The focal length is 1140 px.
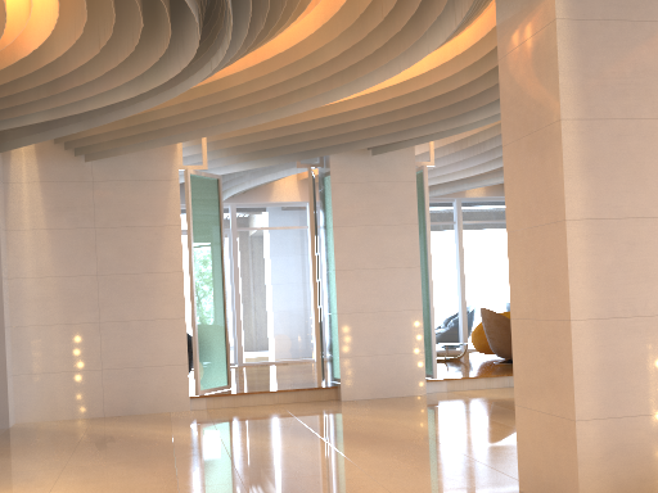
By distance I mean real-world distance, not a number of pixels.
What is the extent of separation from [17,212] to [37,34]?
5.50 metres

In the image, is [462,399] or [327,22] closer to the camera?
[327,22]

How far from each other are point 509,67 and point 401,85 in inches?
223

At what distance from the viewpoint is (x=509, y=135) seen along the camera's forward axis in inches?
316

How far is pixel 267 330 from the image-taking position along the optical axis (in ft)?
78.5

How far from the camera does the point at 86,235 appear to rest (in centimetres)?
1625

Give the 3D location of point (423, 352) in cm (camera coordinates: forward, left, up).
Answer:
(1654, -137, -154)

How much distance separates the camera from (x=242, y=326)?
939 inches

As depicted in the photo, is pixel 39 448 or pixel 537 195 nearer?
pixel 537 195

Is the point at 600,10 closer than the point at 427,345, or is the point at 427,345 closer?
the point at 600,10

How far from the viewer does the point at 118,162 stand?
53.7 feet

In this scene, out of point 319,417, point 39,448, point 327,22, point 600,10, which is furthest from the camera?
point 319,417

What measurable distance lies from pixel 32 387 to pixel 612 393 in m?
10.8

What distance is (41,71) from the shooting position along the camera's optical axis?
1199 cm

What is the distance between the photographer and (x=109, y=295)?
16.2 m

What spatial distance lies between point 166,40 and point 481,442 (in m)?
4.69

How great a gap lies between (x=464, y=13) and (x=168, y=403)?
30.7 feet

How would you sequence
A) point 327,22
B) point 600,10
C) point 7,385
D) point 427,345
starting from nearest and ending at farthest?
1. point 600,10
2. point 327,22
3. point 7,385
4. point 427,345

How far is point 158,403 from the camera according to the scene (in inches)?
640

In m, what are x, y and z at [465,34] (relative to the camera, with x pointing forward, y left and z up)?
(11.52, -1.38, 2.15)

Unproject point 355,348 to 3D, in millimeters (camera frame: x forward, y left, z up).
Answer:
(16399, -379, -1464)

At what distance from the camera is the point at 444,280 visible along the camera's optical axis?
965 inches

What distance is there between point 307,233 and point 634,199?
17295 millimetres
